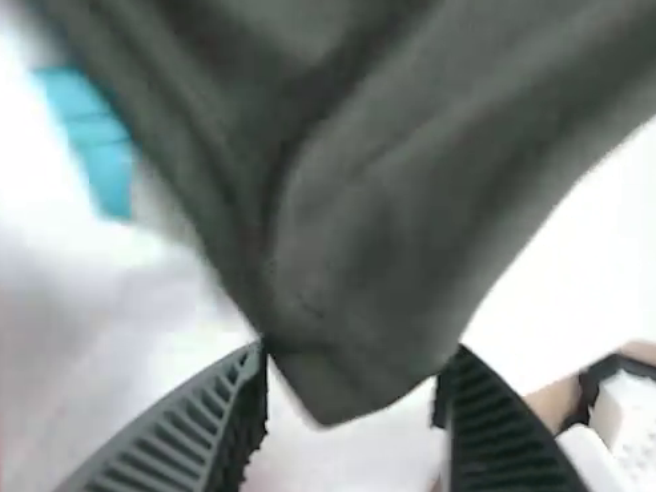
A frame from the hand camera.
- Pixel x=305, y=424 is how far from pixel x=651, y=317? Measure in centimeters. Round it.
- Around 13 cm.
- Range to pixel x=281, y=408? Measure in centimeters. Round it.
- Around 21 cm.
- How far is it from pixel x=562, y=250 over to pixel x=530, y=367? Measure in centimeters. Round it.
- Around 5 cm.
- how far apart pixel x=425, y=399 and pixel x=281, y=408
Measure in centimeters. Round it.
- Around 5 cm.
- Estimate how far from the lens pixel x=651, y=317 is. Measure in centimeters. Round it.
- Around 22 cm.
